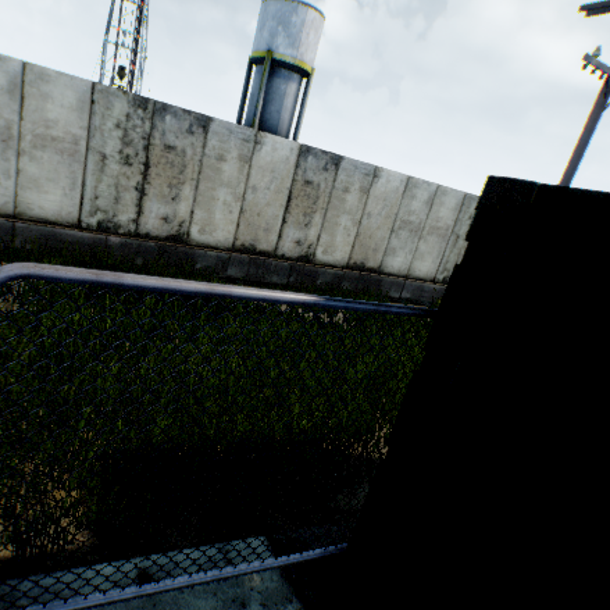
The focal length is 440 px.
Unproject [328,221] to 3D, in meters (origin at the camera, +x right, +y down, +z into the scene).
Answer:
(0.59, -2.29, 12.49)

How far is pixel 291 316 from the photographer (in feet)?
31.7

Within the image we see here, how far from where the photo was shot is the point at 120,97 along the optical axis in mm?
8908

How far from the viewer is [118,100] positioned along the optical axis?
8918mm

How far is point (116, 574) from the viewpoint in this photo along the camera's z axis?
9.26ft

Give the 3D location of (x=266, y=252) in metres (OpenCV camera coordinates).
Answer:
(-1.08, -1.40, 11.85)

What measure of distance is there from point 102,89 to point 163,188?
2246 mm

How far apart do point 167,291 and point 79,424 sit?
2521 millimetres

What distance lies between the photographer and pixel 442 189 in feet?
46.3

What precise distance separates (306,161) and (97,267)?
5824 mm

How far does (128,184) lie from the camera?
9.55 metres

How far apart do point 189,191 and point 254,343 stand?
5080mm

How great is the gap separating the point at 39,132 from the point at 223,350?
234 inches

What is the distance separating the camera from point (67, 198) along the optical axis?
902 cm

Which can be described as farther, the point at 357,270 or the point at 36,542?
the point at 357,270

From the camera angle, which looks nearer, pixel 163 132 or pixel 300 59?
pixel 163 132

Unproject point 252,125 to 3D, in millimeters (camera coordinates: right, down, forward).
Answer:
(-3476, -11397, 28517)

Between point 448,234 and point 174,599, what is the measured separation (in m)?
13.9

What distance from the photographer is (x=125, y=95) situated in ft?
29.3

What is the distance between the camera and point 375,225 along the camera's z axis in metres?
13.3

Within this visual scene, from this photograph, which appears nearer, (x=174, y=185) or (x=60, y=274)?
(x=60, y=274)

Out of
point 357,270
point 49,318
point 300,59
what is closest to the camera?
point 49,318

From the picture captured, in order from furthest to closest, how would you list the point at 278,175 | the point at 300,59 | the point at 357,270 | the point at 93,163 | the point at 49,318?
the point at 300,59, the point at 357,270, the point at 278,175, the point at 93,163, the point at 49,318
